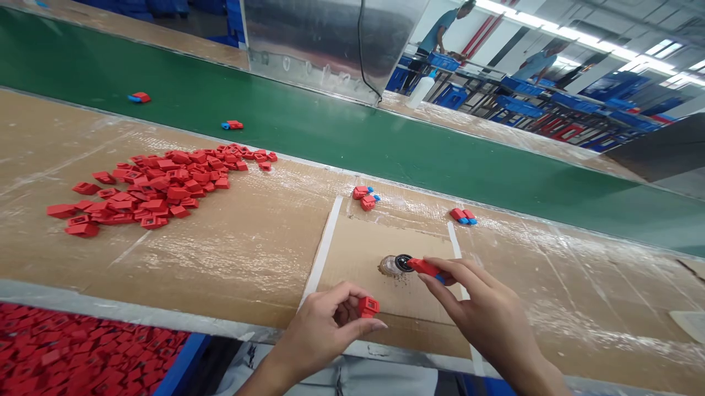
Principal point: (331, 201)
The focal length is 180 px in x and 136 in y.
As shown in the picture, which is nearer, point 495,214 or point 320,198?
point 320,198

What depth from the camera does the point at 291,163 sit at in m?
0.431

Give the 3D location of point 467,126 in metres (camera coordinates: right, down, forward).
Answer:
(0.718, -0.529, 0.932)

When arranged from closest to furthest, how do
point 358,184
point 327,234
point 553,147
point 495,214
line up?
point 327,234 < point 358,184 < point 495,214 < point 553,147

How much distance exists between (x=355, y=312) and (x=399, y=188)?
35.8 cm

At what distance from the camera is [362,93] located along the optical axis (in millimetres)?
790

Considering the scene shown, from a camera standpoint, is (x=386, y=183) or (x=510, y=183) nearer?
(x=386, y=183)

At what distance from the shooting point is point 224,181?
1.108 ft

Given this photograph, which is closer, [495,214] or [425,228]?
[425,228]

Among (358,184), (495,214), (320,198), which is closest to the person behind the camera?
(320,198)

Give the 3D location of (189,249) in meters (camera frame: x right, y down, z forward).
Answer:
(-0.215, 0.095, 0.263)

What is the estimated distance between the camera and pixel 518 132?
1.102 metres

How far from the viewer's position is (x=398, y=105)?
91.0 centimetres

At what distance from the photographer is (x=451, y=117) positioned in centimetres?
97.5

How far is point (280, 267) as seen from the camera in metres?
0.270

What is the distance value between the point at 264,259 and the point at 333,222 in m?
0.141

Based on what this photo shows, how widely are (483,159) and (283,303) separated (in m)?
0.914

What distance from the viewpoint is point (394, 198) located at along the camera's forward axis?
43.0cm

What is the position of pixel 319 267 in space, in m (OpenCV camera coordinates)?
(-0.022, 0.140, 0.283)

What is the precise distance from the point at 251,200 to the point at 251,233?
86mm

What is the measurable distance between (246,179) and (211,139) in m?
0.178

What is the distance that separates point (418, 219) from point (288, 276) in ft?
1.018

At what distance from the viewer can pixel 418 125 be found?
30.94 inches
